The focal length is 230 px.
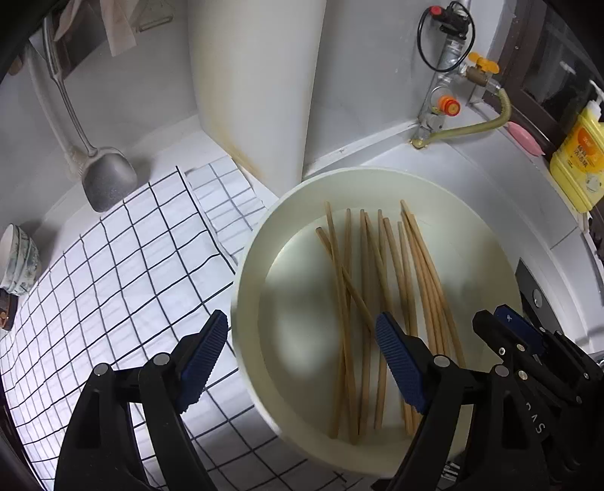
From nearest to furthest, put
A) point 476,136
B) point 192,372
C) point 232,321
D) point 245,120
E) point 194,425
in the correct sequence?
point 192,372, point 232,321, point 194,425, point 245,120, point 476,136

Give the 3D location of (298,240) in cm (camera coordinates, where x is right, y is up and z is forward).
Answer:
(-0.4, 1.3, 24.1)

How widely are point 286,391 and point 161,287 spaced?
177mm

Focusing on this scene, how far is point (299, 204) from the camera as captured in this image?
21.6 cm

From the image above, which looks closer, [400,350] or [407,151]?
[400,350]

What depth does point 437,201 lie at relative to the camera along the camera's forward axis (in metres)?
0.238

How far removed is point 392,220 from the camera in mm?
262

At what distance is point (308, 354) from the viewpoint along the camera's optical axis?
0.623ft

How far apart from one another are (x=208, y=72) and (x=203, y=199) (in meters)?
0.191

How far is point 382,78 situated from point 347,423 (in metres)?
0.387

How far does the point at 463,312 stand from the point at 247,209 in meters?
0.295

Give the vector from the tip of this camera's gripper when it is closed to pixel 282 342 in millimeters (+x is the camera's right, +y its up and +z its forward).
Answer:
(-16, -45, 63)

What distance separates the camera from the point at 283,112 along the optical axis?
193 millimetres

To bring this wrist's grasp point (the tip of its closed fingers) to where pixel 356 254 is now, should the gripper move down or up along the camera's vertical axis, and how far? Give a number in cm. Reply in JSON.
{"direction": "up", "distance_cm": 3.3}

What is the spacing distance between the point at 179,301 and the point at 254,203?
155mm

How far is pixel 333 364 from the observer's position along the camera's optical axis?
18.6 centimetres

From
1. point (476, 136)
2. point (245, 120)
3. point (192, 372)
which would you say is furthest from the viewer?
point (476, 136)

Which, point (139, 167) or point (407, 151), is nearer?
point (139, 167)

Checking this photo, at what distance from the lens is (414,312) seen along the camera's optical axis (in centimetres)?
20.9

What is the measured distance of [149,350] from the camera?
0.197 meters

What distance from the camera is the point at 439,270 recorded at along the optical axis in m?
0.237

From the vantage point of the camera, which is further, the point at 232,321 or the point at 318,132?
the point at 318,132

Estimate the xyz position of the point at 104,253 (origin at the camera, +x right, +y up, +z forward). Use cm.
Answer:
(-27.4, -0.2, 23.6)

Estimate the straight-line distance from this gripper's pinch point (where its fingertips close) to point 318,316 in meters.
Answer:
0.081

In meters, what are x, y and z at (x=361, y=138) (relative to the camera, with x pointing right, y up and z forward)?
(0.090, 0.172, 0.312)

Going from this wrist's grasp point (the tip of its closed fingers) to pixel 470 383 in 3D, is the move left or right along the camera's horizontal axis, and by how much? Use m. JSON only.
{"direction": "right", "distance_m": 0.061}

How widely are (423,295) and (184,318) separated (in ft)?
0.838
